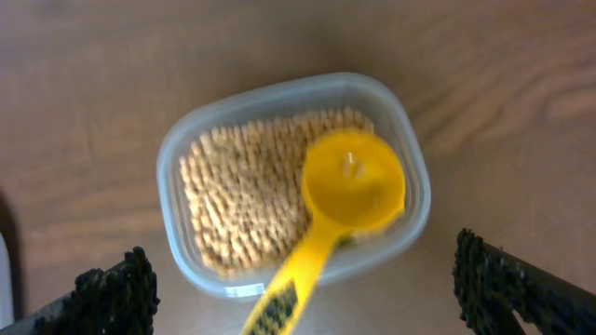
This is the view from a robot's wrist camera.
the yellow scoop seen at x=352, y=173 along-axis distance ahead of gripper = 10.6cm
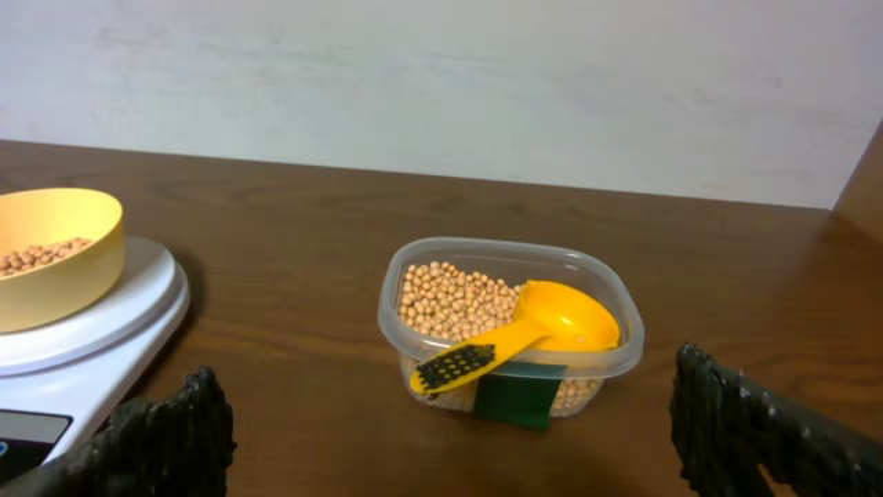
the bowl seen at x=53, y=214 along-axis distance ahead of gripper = 22.9cm
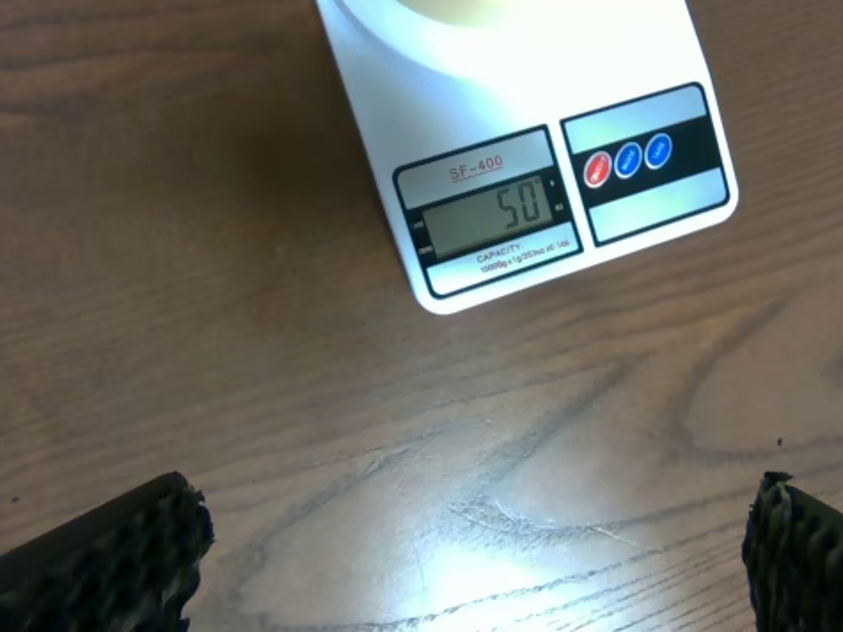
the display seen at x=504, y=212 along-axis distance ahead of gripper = 16.2cm
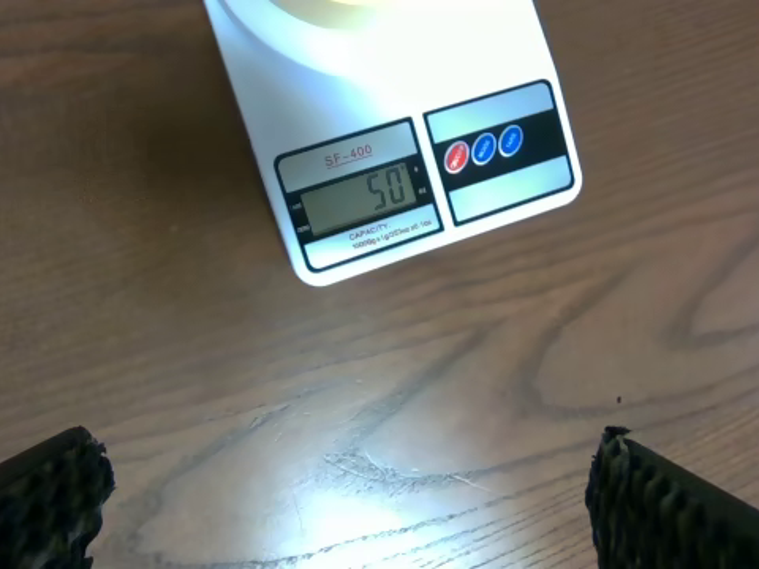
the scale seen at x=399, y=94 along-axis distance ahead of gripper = 18.1cm
